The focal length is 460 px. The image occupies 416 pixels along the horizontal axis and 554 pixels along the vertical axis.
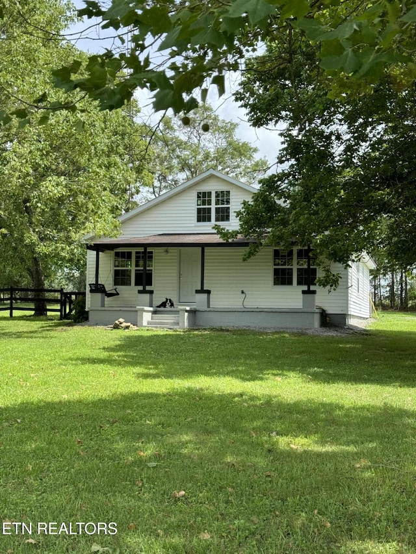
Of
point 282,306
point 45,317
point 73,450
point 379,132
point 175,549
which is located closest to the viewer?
point 175,549

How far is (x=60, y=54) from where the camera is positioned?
17.5 m

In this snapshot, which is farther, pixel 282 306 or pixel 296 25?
pixel 282 306

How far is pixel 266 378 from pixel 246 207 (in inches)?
287

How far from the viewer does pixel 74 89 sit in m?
2.58

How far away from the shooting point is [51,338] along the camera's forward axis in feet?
43.1

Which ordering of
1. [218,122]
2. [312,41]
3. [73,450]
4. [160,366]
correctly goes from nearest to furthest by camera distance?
[312,41] → [73,450] → [160,366] → [218,122]

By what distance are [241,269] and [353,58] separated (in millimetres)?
16539

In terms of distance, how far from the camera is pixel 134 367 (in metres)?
8.32

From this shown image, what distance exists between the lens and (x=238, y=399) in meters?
6.00

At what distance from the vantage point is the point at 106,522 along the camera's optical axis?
2793 mm

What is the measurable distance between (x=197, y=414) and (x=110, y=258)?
1542 cm

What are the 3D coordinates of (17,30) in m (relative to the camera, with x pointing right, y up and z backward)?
(-6.12, 7.90, -14.70)

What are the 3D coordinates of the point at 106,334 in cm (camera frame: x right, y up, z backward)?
(-308, -177, -1399)

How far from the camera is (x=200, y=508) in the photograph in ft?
9.73

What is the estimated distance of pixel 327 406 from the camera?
5672 mm

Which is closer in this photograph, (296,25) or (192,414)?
(296,25)

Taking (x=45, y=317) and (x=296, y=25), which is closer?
(x=296, y=25)

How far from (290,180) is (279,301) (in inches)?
248

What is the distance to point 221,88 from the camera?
8.96 feet

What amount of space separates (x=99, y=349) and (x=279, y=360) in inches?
164

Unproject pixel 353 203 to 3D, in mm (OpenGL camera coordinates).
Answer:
(2811, 1421, -8875)

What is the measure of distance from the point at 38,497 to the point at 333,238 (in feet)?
23.8
